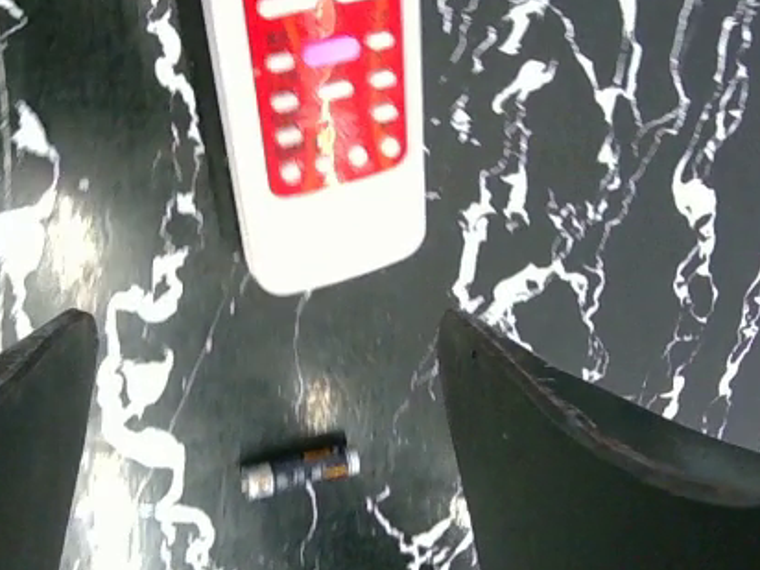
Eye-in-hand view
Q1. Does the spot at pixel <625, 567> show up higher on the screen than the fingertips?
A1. no

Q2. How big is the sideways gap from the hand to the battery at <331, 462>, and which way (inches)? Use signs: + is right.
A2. 0.8

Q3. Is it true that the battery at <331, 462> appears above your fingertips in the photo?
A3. no

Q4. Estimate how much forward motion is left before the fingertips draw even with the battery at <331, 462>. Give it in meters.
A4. 0.024

